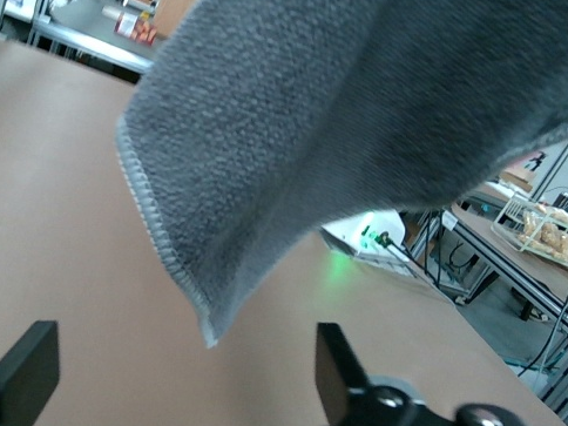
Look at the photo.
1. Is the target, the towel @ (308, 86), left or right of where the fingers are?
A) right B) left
A) right
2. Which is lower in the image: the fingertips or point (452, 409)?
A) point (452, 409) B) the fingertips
A) point (452, 409)
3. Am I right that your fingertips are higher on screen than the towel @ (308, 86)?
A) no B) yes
A) no
